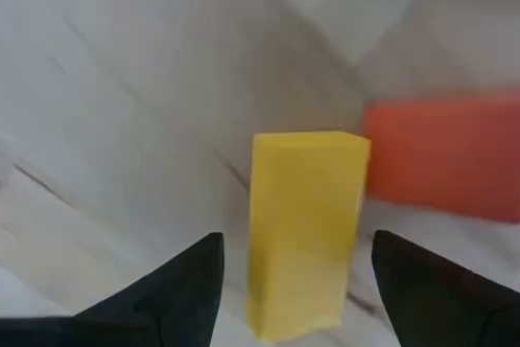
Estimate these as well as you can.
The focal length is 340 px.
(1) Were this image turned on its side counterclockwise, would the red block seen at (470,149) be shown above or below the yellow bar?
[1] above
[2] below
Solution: 1
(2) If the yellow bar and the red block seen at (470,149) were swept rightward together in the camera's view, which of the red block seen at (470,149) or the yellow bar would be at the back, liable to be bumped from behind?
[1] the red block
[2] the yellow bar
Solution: 2
